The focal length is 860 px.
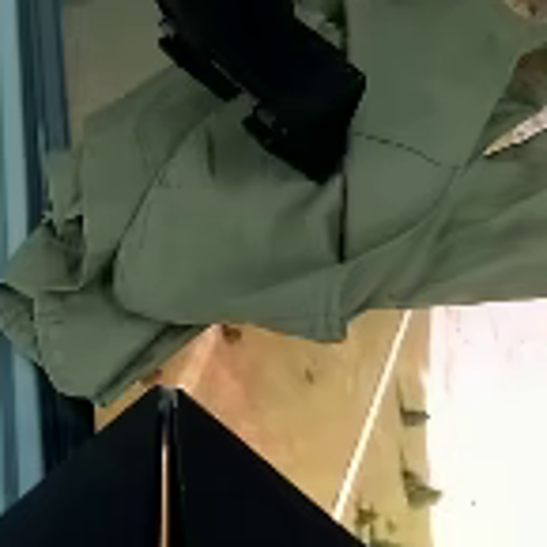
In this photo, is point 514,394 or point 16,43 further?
point 16,43

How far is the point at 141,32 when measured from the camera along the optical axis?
0.636m

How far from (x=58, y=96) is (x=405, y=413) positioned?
1.102 ft

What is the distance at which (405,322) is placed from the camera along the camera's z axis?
1.591 ft

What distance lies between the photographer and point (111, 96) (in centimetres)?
60.6

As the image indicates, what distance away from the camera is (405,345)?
0.479 m

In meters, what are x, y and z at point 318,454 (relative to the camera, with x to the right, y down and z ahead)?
(0.023, 0.094, 0.450)

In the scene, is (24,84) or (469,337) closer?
(469,337)

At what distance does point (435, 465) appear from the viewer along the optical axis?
17.51 inches

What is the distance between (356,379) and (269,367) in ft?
0.153

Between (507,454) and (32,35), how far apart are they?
1.475 feet

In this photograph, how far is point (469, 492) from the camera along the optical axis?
437 millimetres

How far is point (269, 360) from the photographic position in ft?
1.568

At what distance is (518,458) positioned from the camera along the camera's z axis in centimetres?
44.4

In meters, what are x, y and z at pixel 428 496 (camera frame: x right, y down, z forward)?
(0.076, 0.110, 0.437)

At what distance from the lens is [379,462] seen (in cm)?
44.7

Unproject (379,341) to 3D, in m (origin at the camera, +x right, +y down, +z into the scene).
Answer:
(0.057, 0.037, 0.481)

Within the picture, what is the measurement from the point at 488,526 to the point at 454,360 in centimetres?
8.9

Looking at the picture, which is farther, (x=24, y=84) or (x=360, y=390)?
(x=24, y=84)

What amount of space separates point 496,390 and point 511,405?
11mm

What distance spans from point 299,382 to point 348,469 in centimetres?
5.4
